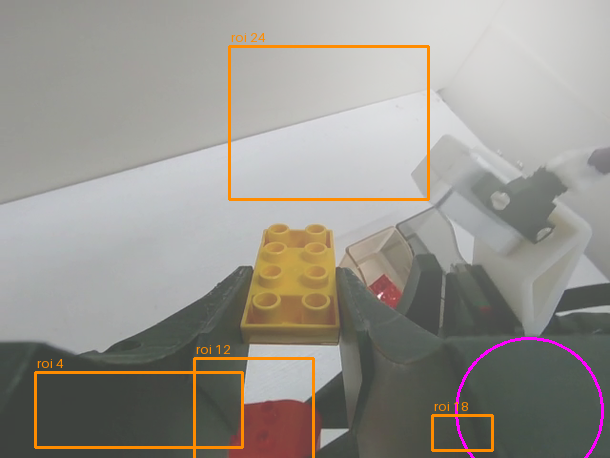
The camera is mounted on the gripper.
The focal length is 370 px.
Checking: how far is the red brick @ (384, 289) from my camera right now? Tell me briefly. Estimated at 45.1 centimetres.
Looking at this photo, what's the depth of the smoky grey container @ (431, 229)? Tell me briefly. Approximately 53.0 centimetres.
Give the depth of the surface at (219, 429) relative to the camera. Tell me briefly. I'd say 9.2 centimetres.
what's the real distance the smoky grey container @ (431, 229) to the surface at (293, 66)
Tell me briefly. Close to 29.6 centimetres.
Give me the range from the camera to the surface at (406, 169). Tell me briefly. Around 61.9 centimetres.
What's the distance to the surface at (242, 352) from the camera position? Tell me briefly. Close to 12.3 centimetres.
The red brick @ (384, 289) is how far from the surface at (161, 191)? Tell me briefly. Approximately 31.5 centimetres.
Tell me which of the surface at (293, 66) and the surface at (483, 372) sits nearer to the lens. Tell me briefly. The nearer one is the surface at (483, 372).
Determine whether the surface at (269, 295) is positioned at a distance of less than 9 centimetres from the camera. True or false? false
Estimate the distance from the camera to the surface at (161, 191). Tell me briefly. It's roughly 49.3 centimetres from the lens.
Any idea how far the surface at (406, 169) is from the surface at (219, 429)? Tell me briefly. Estimated: 58.1 centimetres.
